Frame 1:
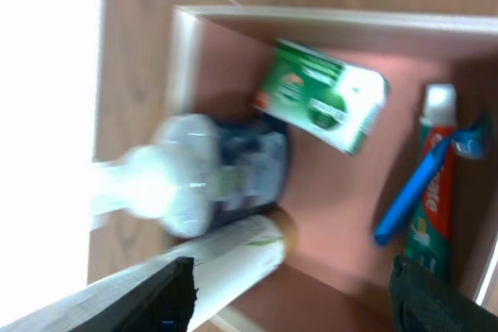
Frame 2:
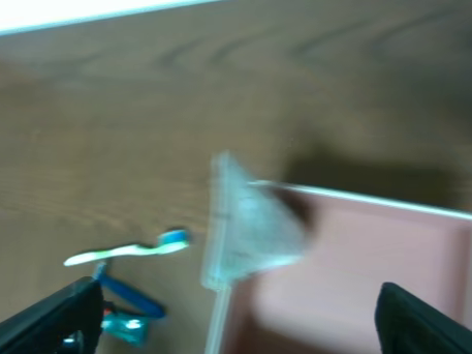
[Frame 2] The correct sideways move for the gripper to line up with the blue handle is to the left.
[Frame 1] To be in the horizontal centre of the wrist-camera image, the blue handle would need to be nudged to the left.
